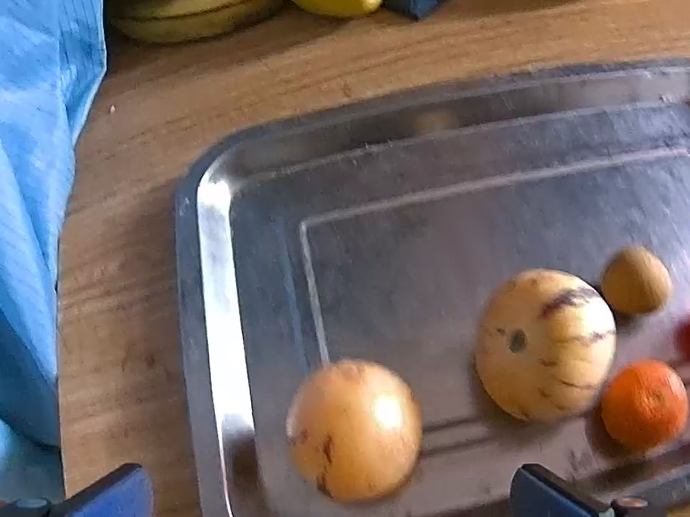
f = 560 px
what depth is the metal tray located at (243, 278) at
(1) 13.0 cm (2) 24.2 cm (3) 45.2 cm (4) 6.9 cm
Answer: (2)
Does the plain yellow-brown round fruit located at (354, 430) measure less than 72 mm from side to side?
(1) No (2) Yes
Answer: (2)
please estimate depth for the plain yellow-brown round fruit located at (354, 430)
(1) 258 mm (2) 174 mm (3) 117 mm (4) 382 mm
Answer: (2)
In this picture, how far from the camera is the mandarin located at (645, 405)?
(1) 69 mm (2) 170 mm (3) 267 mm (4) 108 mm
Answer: (2)
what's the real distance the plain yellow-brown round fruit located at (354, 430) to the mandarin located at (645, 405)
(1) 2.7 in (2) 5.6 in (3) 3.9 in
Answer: (3)
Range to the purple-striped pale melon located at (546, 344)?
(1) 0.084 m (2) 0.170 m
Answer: (2)
